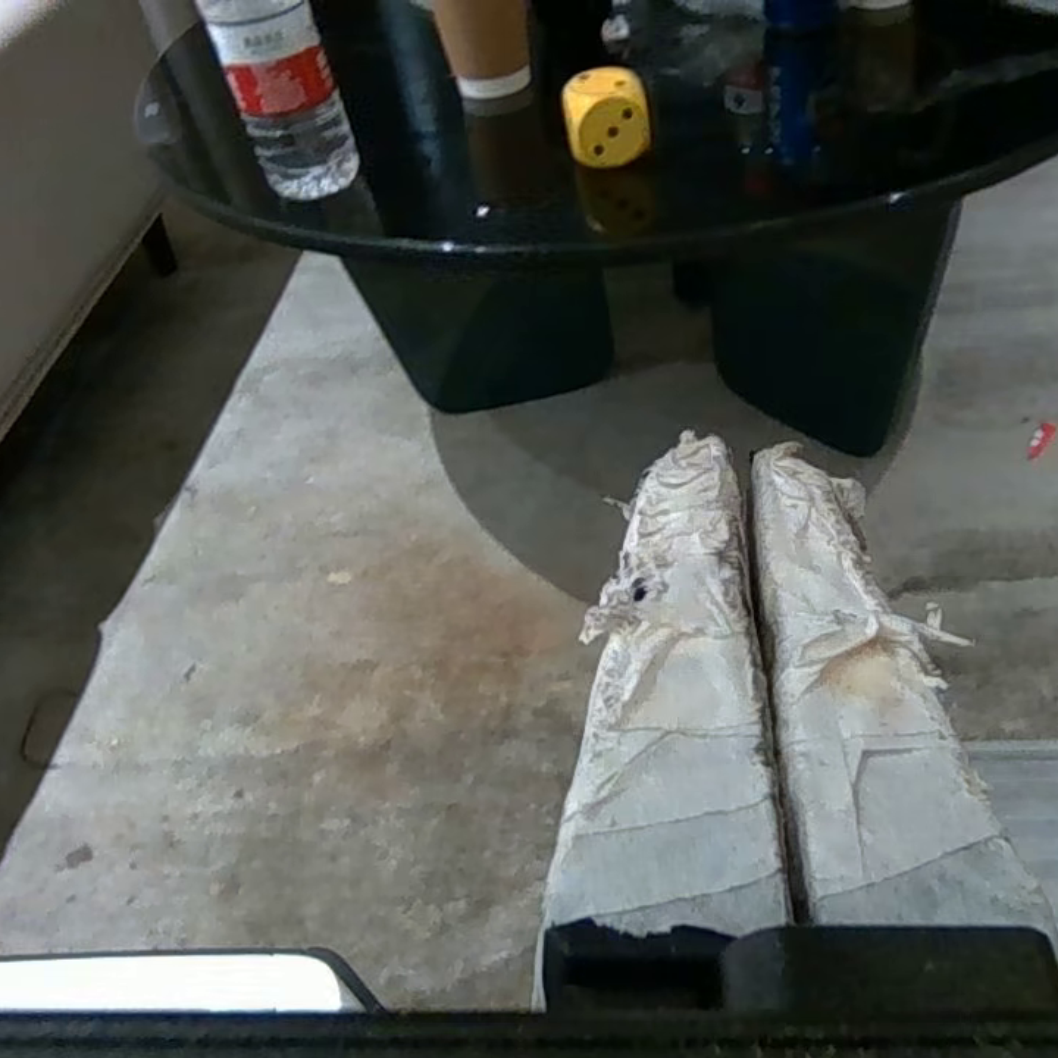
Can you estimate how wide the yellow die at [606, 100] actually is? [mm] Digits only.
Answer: 54
